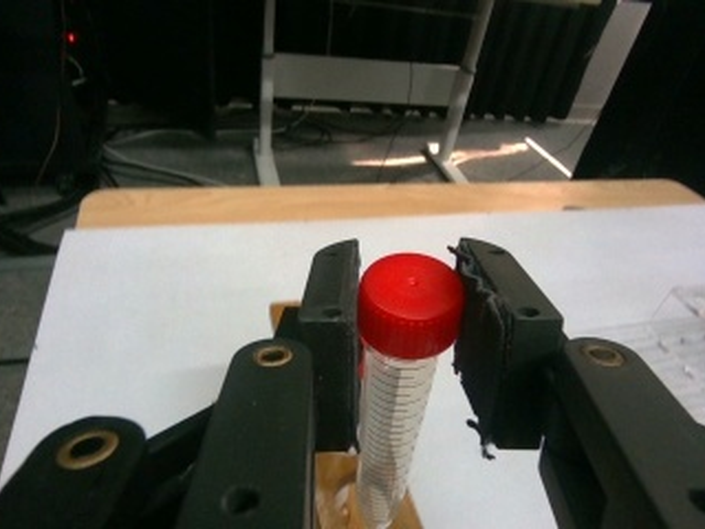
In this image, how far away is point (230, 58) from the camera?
2029mm

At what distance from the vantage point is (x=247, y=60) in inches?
80.97

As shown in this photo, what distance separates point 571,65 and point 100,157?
2.23 metres

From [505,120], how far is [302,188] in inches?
90.27

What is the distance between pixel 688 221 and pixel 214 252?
0.55 metres

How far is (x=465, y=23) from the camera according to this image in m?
2.03

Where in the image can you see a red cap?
(408,305)

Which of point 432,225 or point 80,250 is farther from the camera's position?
point 432,225

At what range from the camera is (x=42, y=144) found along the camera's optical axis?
4.196 ft

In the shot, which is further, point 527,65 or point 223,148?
point 527,65

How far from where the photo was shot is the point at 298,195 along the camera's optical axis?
52.4cm

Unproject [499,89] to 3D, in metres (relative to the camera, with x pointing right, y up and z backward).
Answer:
(0.739, 0.883, -2.391)

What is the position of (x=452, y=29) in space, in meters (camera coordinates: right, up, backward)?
(0.429, 1.004, -2.031)

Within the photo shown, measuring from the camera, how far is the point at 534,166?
2139mm

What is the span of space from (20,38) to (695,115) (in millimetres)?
1696

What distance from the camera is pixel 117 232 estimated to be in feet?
1.30

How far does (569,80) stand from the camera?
2.47 meters

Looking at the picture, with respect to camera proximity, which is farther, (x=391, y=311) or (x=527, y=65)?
(x=527, y=65)
